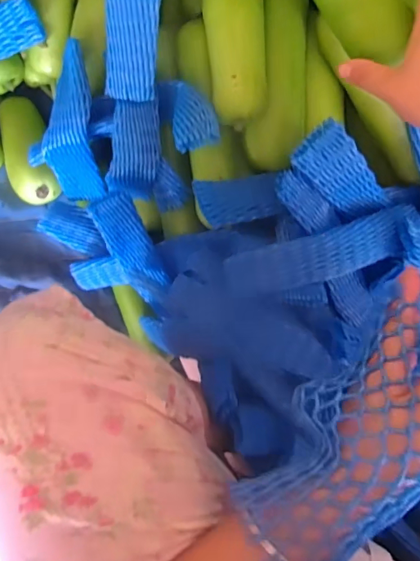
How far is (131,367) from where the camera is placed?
326 millimetres

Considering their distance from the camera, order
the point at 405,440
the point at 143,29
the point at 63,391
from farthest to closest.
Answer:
the point at 143,29 > the point at 405,440 > the point at 63,391

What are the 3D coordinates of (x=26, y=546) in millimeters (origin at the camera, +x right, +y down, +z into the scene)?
(-112, 157, 271)

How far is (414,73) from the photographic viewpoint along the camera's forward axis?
1.056 feet

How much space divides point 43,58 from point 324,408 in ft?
1.53

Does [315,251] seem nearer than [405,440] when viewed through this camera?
No

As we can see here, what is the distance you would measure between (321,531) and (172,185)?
1.090 feet

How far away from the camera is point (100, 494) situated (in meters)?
0.28

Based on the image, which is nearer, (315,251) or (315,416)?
(315,416)

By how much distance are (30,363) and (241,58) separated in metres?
0.33

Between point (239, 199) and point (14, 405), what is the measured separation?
0.29 meters

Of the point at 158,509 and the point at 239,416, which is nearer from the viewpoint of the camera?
the point at 158,509

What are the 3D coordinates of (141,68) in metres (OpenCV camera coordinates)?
(-0.069, -0.214, 0.404)

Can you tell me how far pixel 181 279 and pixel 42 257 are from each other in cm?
25.7

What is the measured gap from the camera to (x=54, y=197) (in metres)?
0.56

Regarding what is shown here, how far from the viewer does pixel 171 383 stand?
0.37 metres

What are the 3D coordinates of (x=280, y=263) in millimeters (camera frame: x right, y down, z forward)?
(64, -20, 423)

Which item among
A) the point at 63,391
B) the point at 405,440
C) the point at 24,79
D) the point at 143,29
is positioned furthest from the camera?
the point at 24,79

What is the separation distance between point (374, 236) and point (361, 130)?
0.442 feet

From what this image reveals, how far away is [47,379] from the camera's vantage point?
0.863ft

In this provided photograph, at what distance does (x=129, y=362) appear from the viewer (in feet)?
1.08

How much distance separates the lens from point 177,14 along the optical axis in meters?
0.49

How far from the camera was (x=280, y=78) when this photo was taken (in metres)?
0.43
